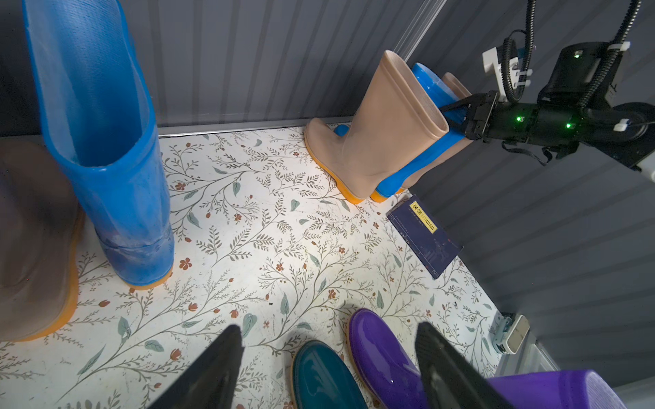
Query: If the gripper's fingertips can go 81 cm, is the beige boot @ [399, 122] close enough to reach in a straight line?
Result: yes
Query: To place the bright blue boot @ [87, 95] at the beige boot @ [399, 122], which direction across the image would it travel, left or right?
Result: right
Query: Gripper should back off from the bright blue boot @ [87, 95]. Down or up in the image?
Result: down
Query: which direction in depth does the beige boot @ [399, 122] travel to get to the bright blue boot @ [87, 95]: farther from the camera or closer to it?
Result: closer
